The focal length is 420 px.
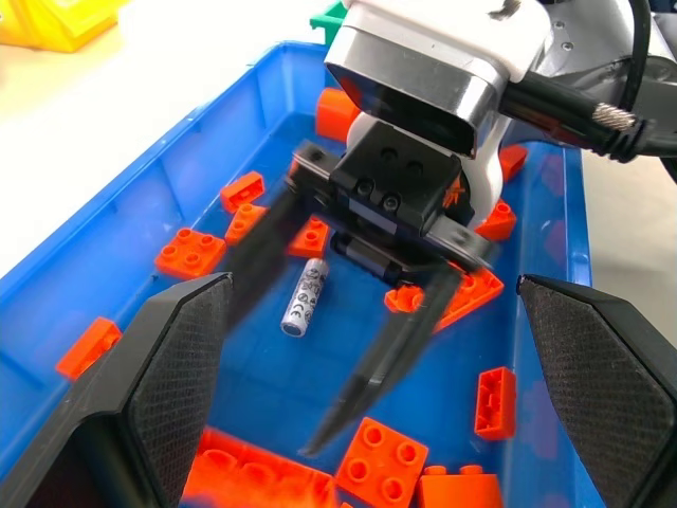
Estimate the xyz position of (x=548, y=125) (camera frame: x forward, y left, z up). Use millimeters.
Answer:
(94, -48, 30)

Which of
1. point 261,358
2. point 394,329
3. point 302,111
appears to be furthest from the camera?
point 302,111

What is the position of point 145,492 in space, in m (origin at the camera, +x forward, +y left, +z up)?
(0.061, 0.028, -0.035)

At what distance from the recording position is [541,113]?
0.093m

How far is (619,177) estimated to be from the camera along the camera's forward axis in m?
0.322

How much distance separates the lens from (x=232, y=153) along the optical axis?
0.290 m

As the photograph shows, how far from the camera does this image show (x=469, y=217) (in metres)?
0.152

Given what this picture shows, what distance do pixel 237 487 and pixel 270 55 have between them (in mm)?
286

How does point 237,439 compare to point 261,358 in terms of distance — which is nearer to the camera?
point 237,439

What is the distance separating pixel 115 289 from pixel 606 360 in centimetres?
21.7

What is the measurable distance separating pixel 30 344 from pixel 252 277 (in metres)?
0.113

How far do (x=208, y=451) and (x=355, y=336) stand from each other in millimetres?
89

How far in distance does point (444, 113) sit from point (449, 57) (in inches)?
0.44

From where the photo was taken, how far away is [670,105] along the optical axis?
0.161 meters

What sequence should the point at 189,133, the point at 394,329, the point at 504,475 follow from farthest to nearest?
the point at 189,133 → the point at 504,475 → the point at 394,329

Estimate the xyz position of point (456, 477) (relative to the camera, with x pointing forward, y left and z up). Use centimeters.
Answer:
(16.1, -4.7, -8.6)

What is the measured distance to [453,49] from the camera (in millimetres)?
86

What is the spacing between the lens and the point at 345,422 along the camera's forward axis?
0.125 metres

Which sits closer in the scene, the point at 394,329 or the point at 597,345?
the point at 597,345

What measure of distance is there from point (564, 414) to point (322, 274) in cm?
16.1

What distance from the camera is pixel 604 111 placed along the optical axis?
8.8cm

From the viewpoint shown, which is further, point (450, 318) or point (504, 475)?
point (450, 318)

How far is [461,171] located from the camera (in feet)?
0.456
